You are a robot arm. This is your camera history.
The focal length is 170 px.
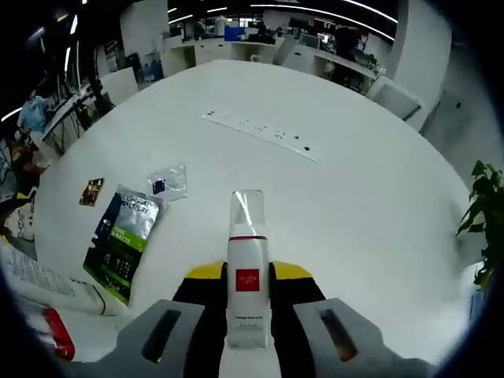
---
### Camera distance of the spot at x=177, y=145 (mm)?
~289 millimeters

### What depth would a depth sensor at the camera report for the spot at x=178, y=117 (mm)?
~350 millimeters

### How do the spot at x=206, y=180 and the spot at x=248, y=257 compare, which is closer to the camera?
the spot at x=248, y=257

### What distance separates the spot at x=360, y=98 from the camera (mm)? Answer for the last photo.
~522 millimeters

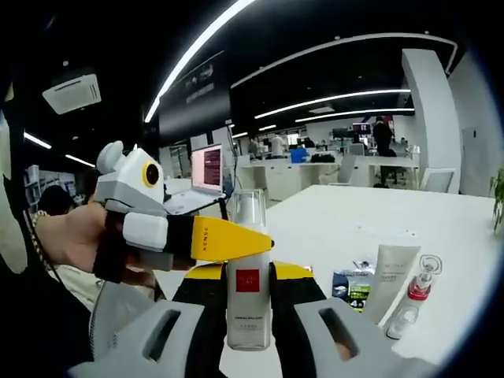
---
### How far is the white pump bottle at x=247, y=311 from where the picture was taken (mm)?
~84 millimeters

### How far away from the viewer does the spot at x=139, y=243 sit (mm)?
~88 millimeters

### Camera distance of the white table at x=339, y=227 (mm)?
~554 millimeters

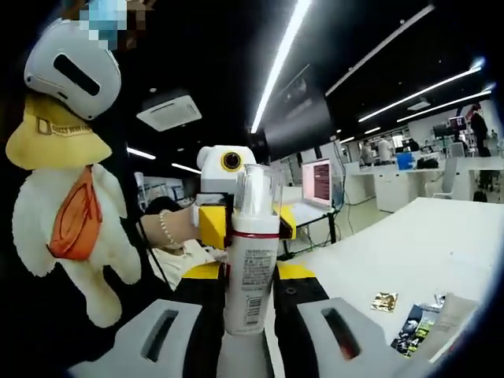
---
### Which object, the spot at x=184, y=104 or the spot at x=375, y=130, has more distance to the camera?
the spot at x=375, y=130

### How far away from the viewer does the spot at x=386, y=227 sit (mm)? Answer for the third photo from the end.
~197 millimeters

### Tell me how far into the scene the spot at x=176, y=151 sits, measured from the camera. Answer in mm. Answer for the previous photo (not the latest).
~4645 millimeters

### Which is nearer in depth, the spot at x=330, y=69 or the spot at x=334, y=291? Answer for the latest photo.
the spot at x=334, y=291

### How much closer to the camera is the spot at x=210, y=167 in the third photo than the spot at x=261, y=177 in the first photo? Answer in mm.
41 millimeters

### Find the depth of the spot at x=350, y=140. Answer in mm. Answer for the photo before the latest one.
~4420 millimeters

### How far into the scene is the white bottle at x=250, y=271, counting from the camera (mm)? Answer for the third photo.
~88 millimeters

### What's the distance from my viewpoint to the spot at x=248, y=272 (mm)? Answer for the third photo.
~88 millimeters

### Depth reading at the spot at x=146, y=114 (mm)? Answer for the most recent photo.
~2186 millimeters

